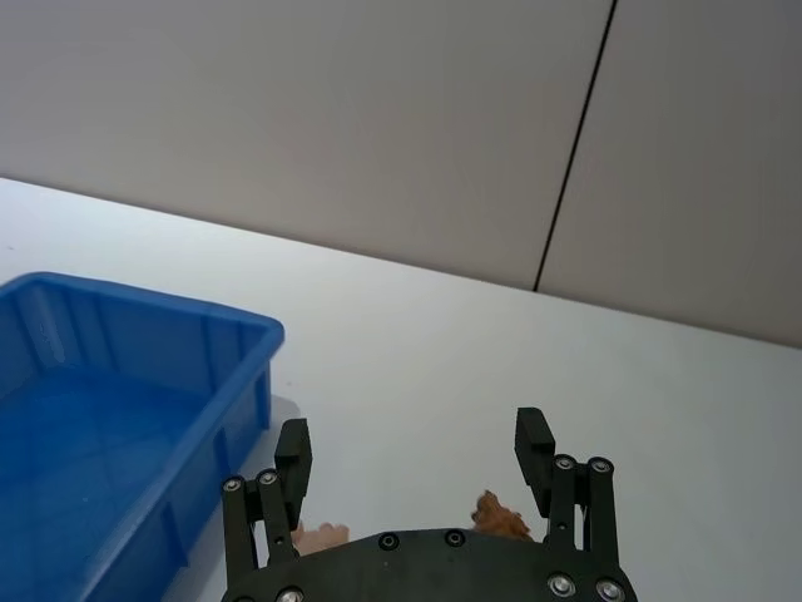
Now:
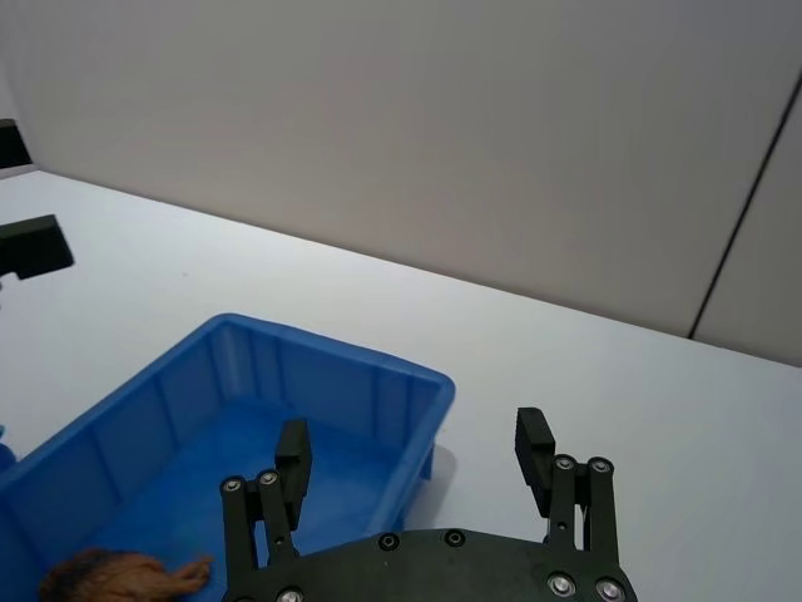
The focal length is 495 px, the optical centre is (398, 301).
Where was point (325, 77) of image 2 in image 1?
[163, 33]
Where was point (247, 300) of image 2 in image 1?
[85, 271]
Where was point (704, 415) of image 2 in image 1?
[537, 353]
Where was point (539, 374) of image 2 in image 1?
[389, 326]
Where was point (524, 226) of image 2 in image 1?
[377, 188]
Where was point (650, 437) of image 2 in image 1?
[488, 374]
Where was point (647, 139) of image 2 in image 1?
[479, 100]
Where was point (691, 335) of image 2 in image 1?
[535, 287]
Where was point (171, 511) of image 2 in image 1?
out of view
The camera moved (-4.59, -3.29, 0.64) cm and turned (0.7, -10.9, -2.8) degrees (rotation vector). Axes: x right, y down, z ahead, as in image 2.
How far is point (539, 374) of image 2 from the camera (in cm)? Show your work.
Same point in image 1: (389, 326)
Lens distortion: small
Without the rotation = (389, 326) rotated by (-0.7, 10.9, 2.8) degrees = (483, 334)
Parallax in x = 483 - 539 = -56 px
Pixels from centre = 483 - 398 = 85 px
Depth = (focal length × move right - pixels from centre × move ahead) / parallax = (495 × (-4.59) - 85 × 0.64) / (-56) = (-2272.05 - 54.4) / (-56) = -2326.45 / (-56) = 41.5 cm
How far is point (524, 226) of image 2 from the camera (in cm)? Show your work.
Same point in image 1: (377, 188)
Lens distortion: small
Without the rotation = (377, 188) rotated by (-0.7, 10.9, 2.8) degrees = (477, 195)
Parallax in x = 477 - 524 = -47 px
Pixels from centre = 477 - 398 = 79 px
Depth = (focal length × move right - pixels from centre × move ahead) / parallax = (495 × (-4.59) - 79 × 0.64) / (-47) = (-2272.05 - 50.56) / (-47) = -2322.61 / (-47) = 49.4 cm
